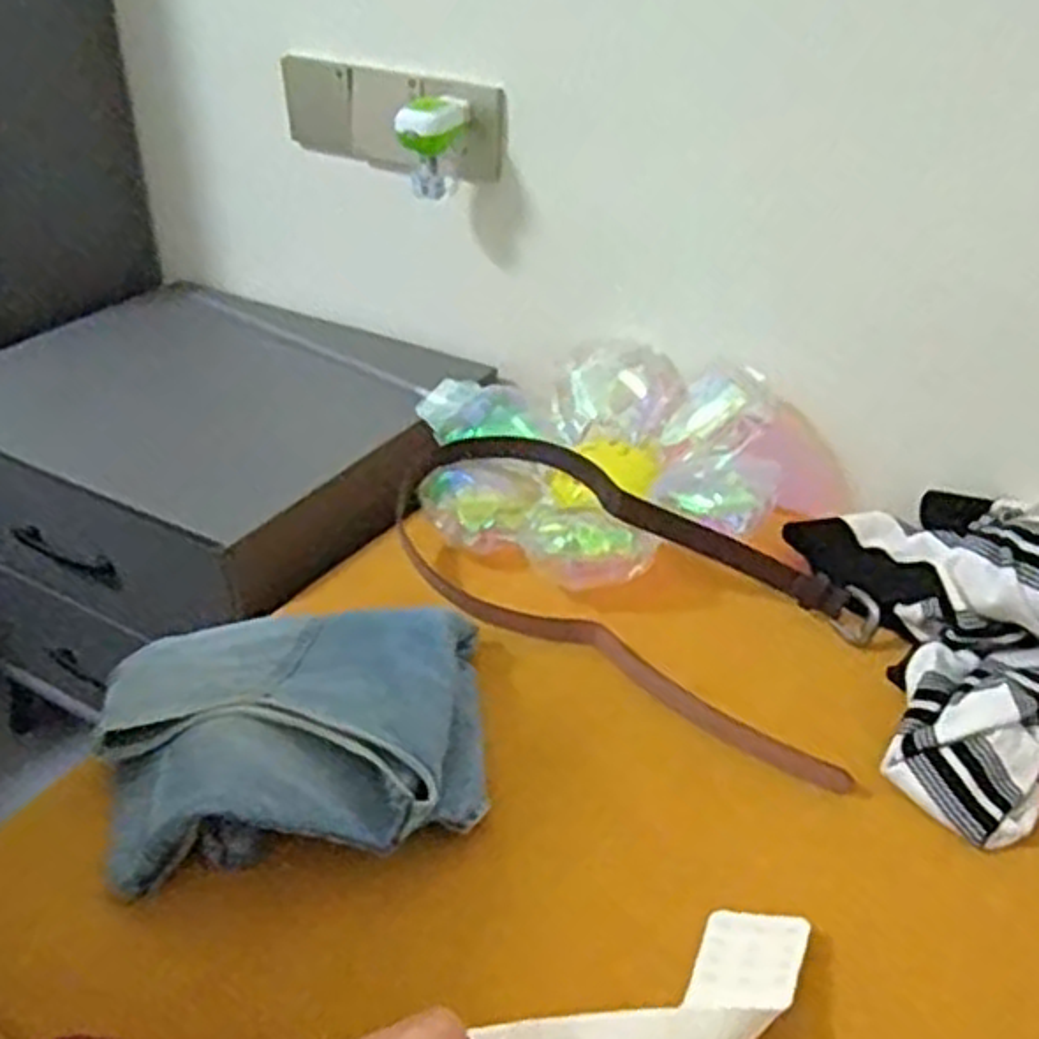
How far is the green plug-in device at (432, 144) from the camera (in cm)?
99.0
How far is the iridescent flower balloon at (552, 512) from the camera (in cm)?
94.1
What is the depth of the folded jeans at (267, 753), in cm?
69.4
